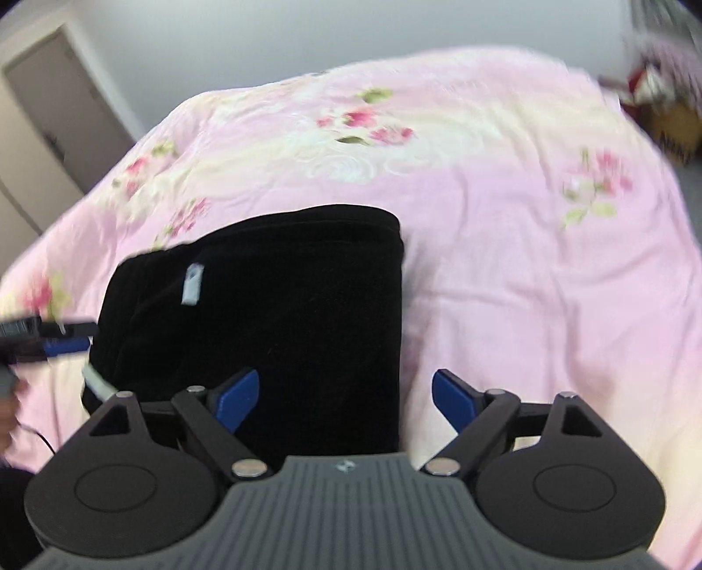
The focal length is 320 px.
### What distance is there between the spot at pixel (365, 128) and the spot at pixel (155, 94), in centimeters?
277.3 cm

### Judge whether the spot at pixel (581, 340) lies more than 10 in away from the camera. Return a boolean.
false

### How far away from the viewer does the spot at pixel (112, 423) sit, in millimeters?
69 mm

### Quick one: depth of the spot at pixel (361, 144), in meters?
0.431 m

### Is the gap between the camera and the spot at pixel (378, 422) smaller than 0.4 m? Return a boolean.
true

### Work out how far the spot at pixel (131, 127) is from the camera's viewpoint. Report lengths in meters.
2.571 m

